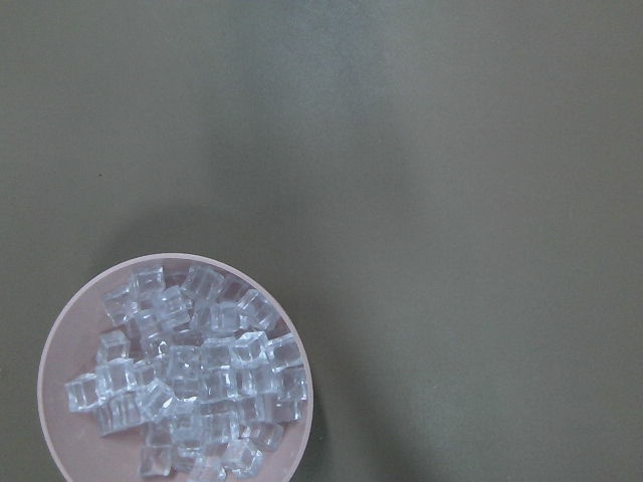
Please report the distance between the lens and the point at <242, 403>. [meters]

0.354

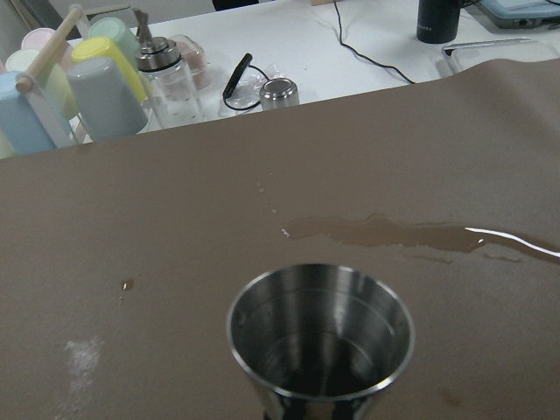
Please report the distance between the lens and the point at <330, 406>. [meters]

0.140

